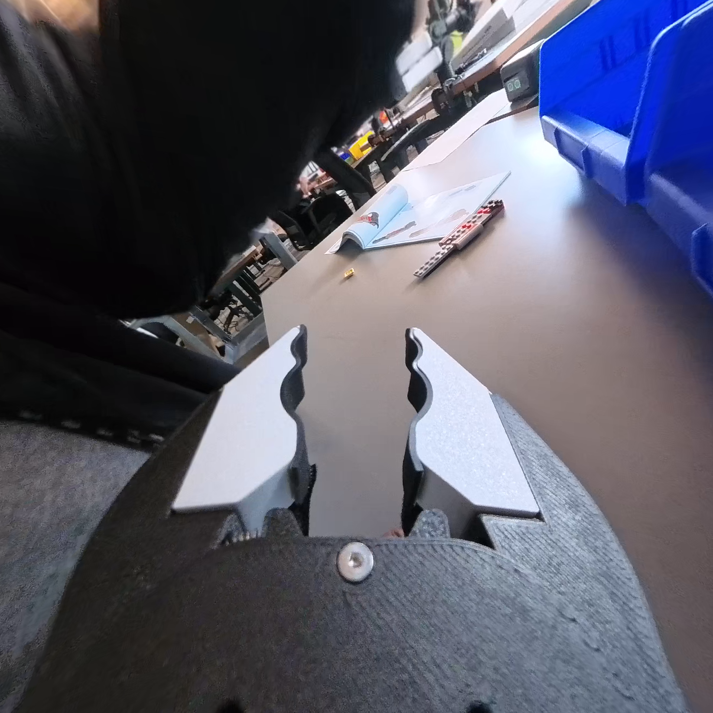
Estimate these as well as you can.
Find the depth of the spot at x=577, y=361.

That's 16.5 cm.

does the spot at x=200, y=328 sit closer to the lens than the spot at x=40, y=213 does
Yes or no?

no

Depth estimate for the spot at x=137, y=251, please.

Its depth is about 20.1 cm.

